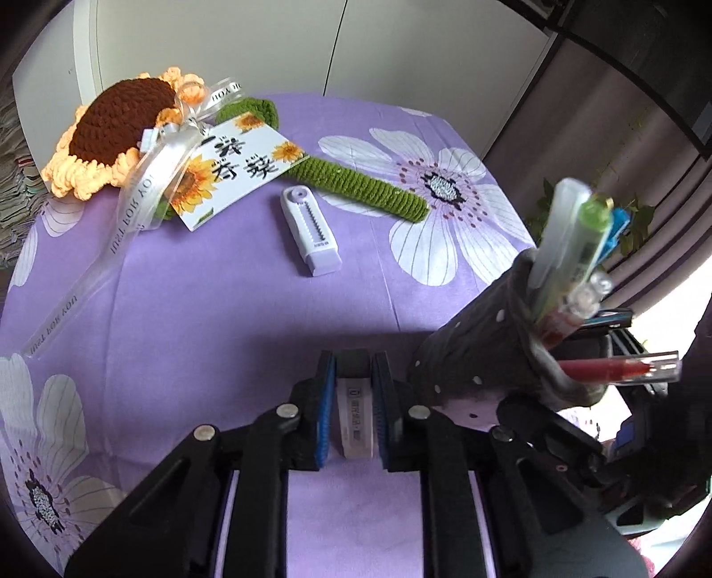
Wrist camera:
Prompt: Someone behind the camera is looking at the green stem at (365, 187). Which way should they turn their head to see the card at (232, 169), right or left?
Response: left

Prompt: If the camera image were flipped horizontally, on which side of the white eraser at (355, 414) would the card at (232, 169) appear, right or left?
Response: right

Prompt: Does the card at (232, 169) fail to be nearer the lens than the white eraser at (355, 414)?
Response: yes

